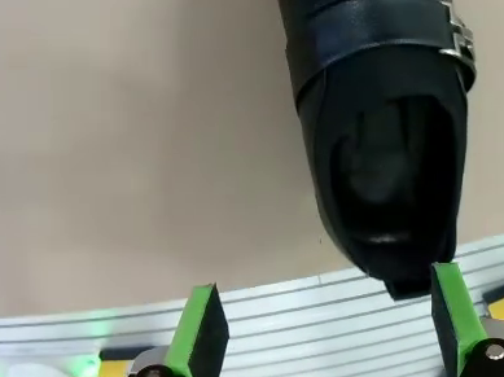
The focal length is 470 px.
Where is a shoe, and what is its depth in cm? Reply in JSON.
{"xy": [369, 36], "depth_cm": 16.2}
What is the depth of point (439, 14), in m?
0.171
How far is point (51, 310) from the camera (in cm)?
31.0
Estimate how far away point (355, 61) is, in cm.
16.4
